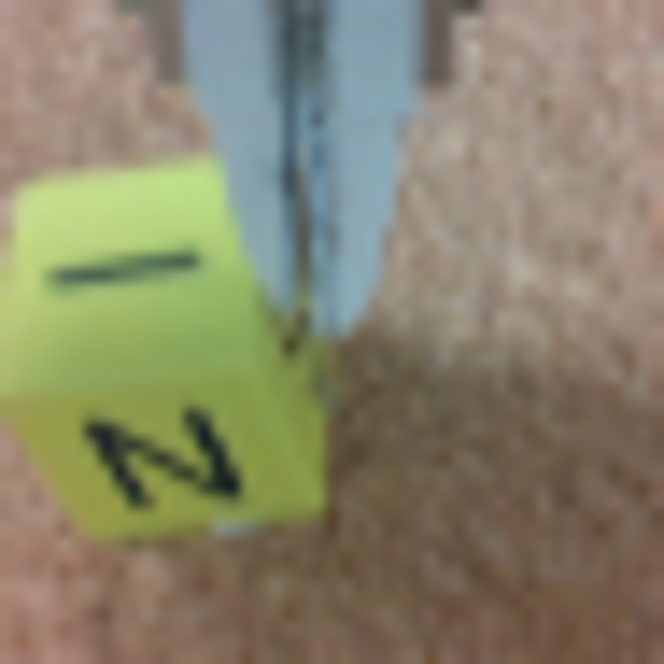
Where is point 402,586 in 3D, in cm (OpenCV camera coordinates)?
(0.9, 3.2, 19.0)

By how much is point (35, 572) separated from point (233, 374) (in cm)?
5.0

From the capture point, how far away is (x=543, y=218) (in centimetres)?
21.8

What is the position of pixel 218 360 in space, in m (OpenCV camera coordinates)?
(-0.013, 0.003, 0.171)

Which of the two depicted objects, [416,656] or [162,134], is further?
[162,134]

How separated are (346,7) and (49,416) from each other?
6.9cm

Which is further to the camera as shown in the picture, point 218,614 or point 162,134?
point 162,134

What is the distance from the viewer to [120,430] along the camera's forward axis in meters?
0.182

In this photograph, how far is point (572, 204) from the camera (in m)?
0.218

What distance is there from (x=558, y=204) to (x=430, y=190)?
0.065ft

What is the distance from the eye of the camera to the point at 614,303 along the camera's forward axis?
20.7 cm

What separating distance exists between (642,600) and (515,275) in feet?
0.171

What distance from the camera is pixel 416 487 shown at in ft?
0.647

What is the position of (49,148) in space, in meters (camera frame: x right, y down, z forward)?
(-0.047, -0.031, 0.249)

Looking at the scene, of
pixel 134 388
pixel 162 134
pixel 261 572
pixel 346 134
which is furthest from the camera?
pixel 162 134

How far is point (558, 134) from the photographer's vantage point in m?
0.227

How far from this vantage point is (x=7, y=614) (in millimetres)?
200

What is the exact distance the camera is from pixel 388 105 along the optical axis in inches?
8.49

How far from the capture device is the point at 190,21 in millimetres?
204

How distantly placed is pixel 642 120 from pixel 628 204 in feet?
0.055

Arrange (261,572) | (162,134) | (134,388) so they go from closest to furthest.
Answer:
1. (134,388)
2. (261,572)
3. (162,134)

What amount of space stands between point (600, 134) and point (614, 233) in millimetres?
20
